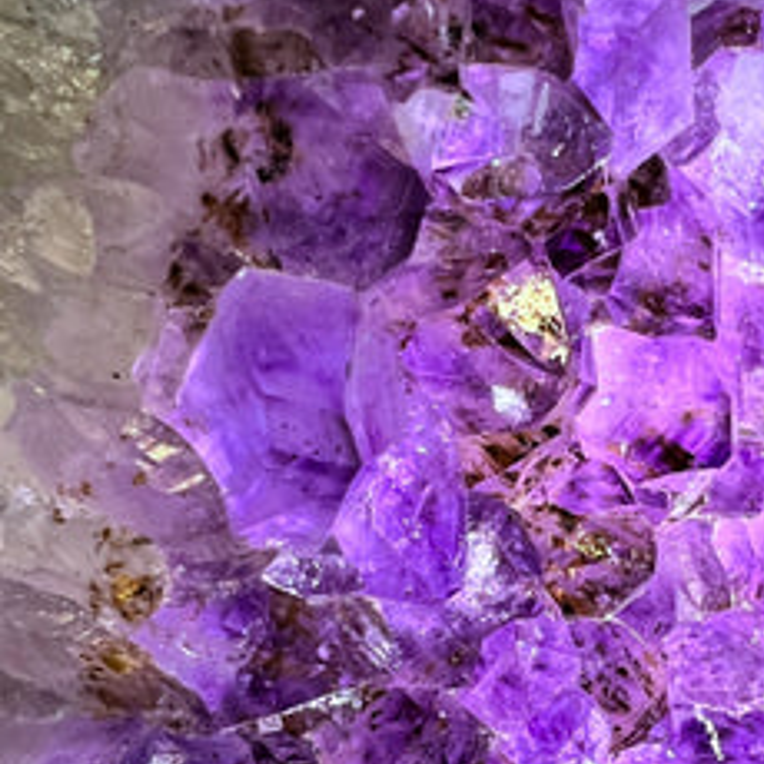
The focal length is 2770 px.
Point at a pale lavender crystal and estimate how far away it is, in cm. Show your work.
Pixel: (274, 403)
Edge pixels: (274, 274), (277, 539)
Span in the image = √((277 − 274)² + (539 − 274)²) = 265 px
Actual span ≈ 2.6 cm
Distance from the camera = focal length × actual span / span in the image = 2770 × 2.6 / 265 = 27.2 cm
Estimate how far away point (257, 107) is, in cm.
27.8
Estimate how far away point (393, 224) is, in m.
0.28
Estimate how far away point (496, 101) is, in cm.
28.1
